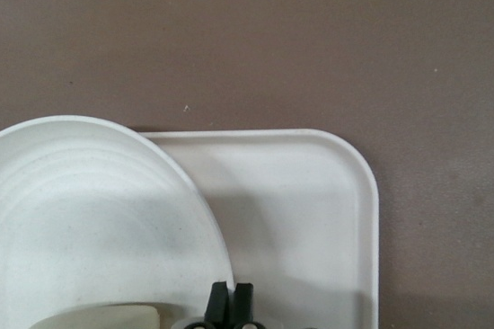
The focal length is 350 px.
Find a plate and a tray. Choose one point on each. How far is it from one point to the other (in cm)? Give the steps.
Plate: pixel (84, 217), depth: about 17.8 cm
Tray: pixel (292, 197), depth: about 17.6 cm
Difference across the image: about 10.7 cm
Depth difference = 17.8 - 17.6 = 0.2 cm
Distance = sqrt(difference across the image^2 + depth difference^2) = sqrt(10.7^2 + 0.2^2) = 10.7 cm
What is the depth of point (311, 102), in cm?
18.4
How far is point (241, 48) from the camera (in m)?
0.20
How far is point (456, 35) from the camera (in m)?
0.17
